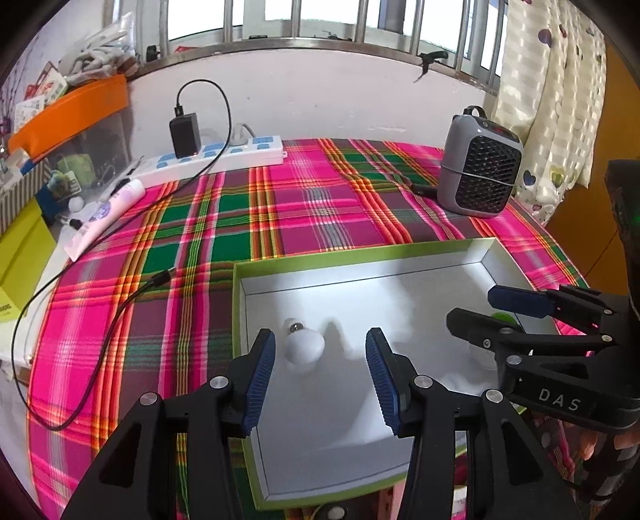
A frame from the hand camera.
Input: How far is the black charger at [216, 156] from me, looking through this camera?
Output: 30.9 cm
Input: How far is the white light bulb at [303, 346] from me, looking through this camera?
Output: 13.7 cm
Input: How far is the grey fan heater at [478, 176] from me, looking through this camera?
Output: 23.1 cm
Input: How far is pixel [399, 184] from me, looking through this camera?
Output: 32.1 cm
